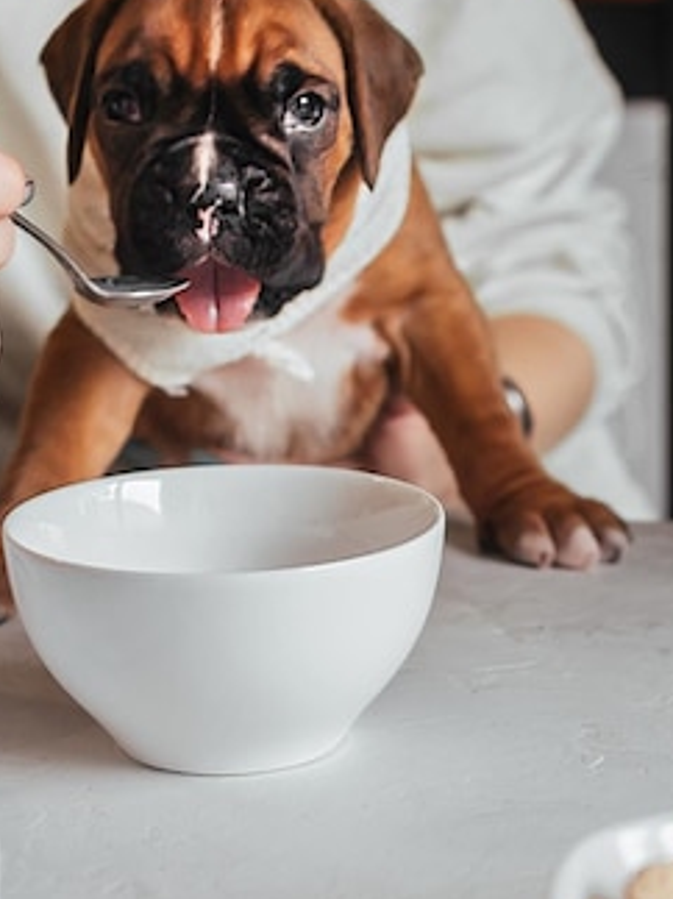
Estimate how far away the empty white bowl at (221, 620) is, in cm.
64.2
